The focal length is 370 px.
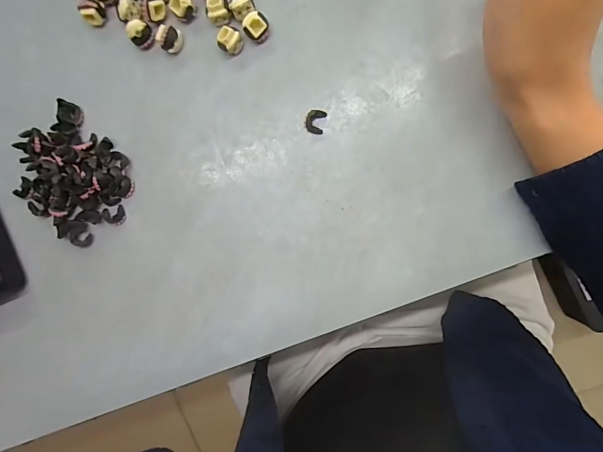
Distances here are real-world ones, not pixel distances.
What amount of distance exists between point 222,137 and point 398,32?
0.14m

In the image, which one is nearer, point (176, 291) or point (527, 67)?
point (527, 67)

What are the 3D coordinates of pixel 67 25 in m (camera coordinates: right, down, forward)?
(-0.168, -0.144, 0.266)

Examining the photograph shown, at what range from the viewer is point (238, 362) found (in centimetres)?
27.3

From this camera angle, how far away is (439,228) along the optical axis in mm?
250

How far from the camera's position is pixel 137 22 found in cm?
24.9

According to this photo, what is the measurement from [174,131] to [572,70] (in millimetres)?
237

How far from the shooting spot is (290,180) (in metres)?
0.26

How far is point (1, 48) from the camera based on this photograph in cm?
26.5

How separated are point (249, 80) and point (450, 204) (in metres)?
0.16

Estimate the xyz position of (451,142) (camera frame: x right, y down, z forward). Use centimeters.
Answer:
(9.8, -5.5, 24.3)

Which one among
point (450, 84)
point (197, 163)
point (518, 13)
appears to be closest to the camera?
point (518, 13)

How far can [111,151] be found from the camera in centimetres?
26.6

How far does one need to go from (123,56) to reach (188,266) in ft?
0.52

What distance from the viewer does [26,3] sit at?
265 millimetres

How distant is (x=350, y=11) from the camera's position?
248mm

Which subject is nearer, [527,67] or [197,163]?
[527,67]

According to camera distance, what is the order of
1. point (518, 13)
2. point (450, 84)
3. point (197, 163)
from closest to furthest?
point (518, 13)
point (450, 84)
point (197, 163)

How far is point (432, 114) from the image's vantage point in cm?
24.4

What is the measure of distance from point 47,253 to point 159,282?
0.291ft

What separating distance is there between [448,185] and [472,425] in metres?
0.15

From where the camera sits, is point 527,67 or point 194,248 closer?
point 527,67

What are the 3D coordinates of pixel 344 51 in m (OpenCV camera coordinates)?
(0.029, -0.118, 0.250)
